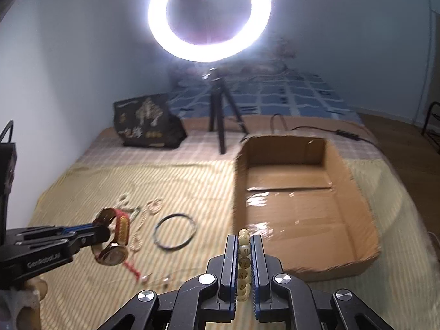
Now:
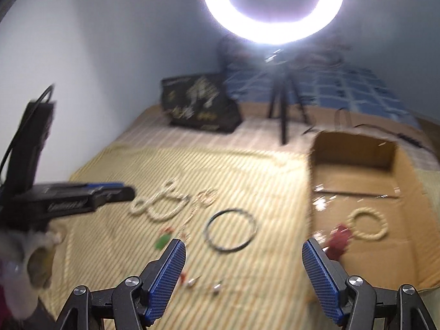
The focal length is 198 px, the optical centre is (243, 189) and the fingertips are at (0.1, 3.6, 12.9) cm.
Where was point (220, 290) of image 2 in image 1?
[169, 283]
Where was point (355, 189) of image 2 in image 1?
[287, 185]
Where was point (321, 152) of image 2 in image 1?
[253, 156]
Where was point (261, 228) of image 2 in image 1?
[200, 227]
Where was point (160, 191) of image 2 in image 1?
[116, 205]
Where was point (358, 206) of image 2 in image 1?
[290, 199]
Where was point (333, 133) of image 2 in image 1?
[261, 137]
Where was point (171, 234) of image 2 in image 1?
[126, 241]
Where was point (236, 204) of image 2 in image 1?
[179, 209]
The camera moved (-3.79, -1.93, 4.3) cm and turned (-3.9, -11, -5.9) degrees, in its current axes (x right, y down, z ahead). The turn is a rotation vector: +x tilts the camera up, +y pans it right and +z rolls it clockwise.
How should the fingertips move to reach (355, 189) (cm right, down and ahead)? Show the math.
Same point in image 1: (287, 185)
Lens distortion: too large to triangulate
Depth: about 28.4 cm
Right of the camera: about 18.1 cm
Down from the camera: about 0.0 cm
From the fingertips = (right, down, depth) - fingertips = (18.1, 0.0, 28.4) - (0.1, 3.6, 12.9) = (18.0, -3.6, 15.5) cm
Is that point where the fingertips would close? no
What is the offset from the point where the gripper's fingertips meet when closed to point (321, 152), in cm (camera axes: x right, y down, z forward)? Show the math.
Same point in image 1: (253, 156)
Lens distortion: too large to triangulate
Depth: about 33.0 cm
Right of the camera: about 13.9 cm
Down from the camera: about -6.6 cm
From the fingertips = (right, down, depth) - fingertips = (13.9, -6.6, 33.0) - (0.1, 3.6, 12.9) = (13.8, -10.2, 20.1) cm
Is that point where the fingertips would close? no
